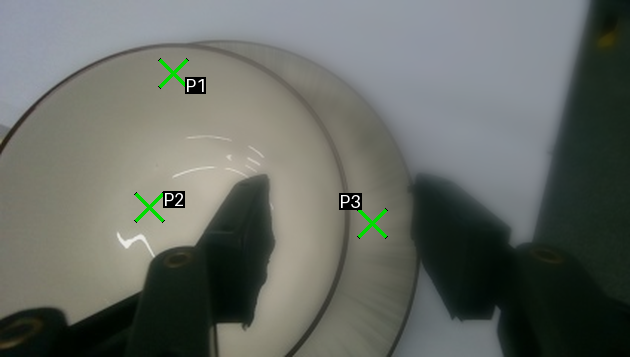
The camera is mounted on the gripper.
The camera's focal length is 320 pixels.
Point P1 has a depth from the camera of 15.5 cm.
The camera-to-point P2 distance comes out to 17.2 cm.
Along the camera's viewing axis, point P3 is 15.2 cm out.
